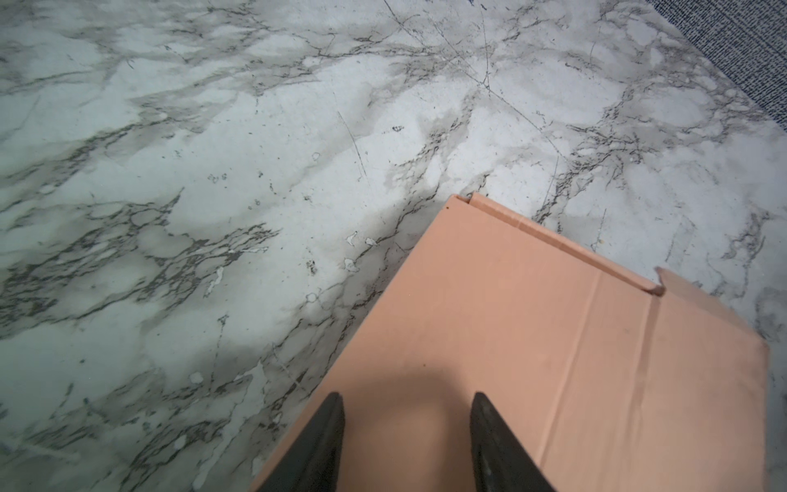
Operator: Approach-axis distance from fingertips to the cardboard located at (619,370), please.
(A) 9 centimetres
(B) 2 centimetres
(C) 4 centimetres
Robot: B
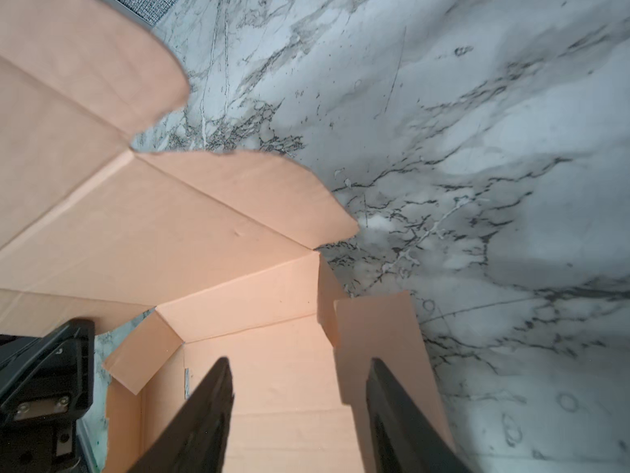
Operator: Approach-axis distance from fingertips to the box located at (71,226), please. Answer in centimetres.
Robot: 3 centimetres.
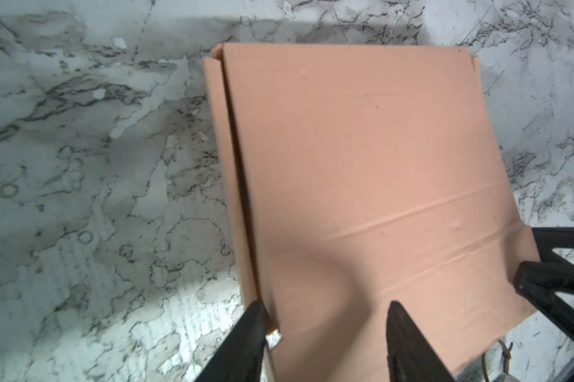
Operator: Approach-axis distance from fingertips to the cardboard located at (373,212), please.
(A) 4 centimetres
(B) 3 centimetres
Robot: B
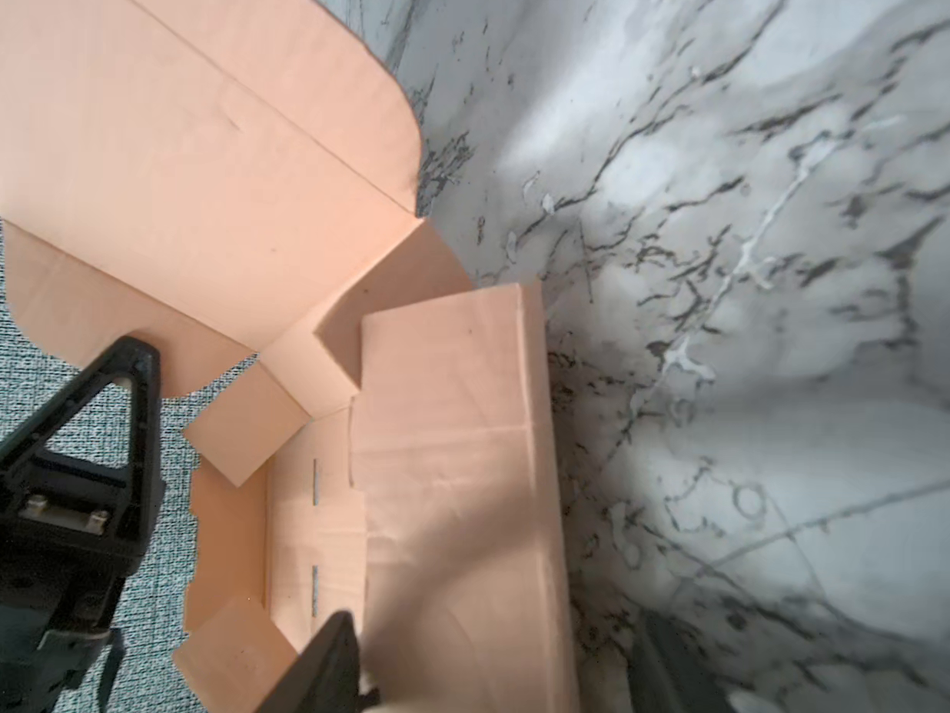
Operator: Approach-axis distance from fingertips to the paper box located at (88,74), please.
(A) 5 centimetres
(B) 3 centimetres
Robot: A
